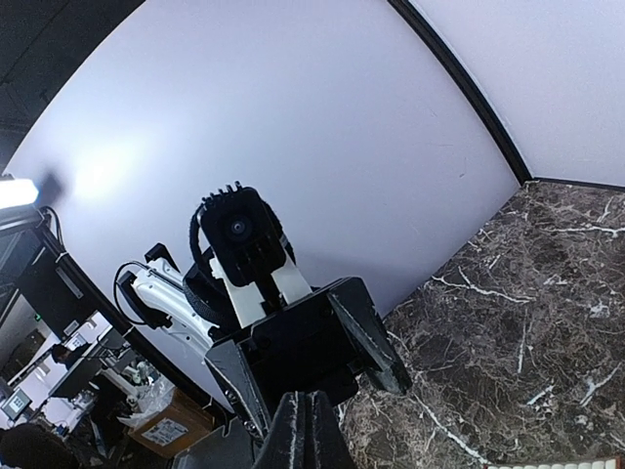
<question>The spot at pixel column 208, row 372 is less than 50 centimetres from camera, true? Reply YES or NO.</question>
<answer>NO.</answer>
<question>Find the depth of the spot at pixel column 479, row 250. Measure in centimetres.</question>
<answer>Estimated at 65.2 centimetres.</answer>
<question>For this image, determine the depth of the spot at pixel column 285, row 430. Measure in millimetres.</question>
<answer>The camera is 71 millimetres from the spot at pixel column 285, row 430.</answer>
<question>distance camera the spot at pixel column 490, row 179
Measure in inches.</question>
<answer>I'd estimate 29.2 inches.</answer>
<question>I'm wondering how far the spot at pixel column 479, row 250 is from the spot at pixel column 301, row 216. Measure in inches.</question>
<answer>It comes to 15.5 inches.</answer>
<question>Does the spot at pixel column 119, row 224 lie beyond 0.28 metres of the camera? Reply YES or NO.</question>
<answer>YES.</answer>
